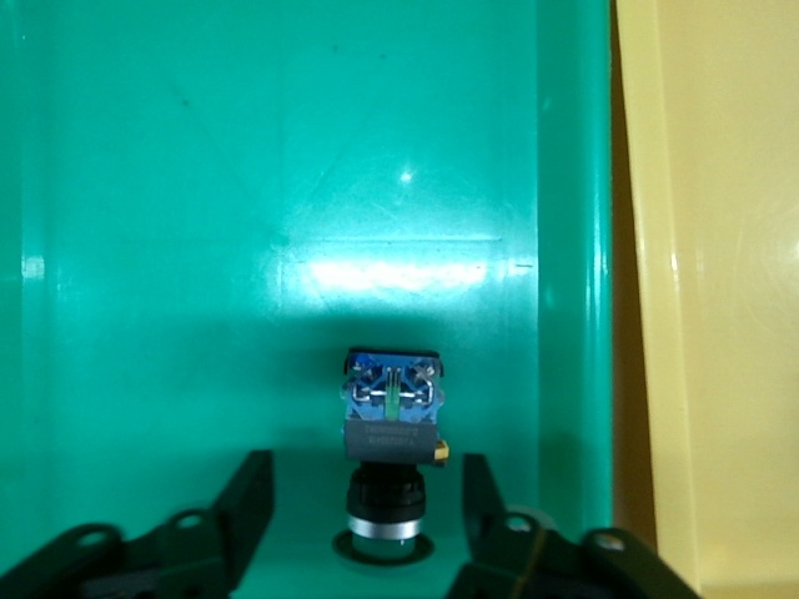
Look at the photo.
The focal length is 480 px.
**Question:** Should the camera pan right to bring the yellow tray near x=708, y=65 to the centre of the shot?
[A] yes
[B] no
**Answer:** A

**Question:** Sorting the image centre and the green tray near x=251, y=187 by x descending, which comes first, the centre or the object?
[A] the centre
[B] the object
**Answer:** A

